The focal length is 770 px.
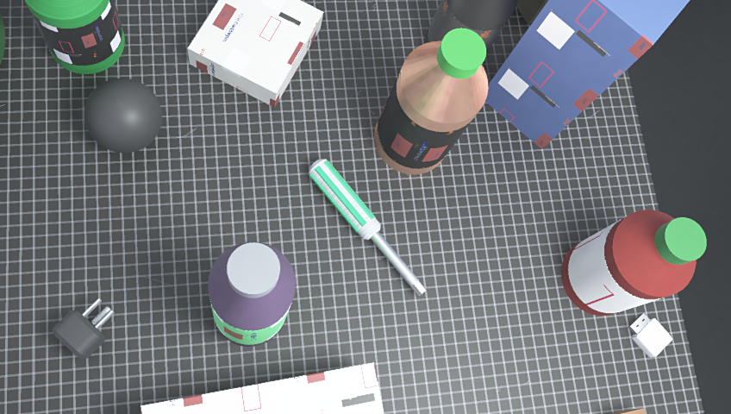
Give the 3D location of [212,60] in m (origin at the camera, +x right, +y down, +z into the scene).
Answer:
(-0.122, -0.116, 0.609)

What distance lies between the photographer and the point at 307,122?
25.10 inches

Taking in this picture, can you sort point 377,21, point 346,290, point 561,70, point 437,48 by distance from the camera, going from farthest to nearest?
1. point 377,21
2. point 346,290
3. point 561,70
4. point 437,48

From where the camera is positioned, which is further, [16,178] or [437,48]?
[16,178]

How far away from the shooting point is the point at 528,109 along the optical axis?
24.88 inches

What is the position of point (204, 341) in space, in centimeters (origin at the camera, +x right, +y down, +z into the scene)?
(-12.1, 10.1, 57.5)

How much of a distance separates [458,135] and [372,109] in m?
0.104

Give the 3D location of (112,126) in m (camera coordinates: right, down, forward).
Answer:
(-0.185, -0.059, 0.559)

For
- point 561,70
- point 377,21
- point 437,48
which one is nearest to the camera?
point 437,48

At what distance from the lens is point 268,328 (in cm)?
49.7

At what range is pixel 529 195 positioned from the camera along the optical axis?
0.651 metres

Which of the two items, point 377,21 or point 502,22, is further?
point 377,21

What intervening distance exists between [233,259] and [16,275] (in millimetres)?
226

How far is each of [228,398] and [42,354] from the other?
152 millimetres

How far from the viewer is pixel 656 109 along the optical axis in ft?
5.136

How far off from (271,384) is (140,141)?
0.207 m

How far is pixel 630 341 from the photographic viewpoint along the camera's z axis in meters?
0.628

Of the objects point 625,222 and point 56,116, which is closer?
point 625,222

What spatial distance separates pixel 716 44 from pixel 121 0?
4.554 feet

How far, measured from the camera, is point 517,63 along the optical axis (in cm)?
59.6

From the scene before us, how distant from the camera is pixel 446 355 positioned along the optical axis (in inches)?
23.66

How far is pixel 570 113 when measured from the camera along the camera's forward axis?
0.598m
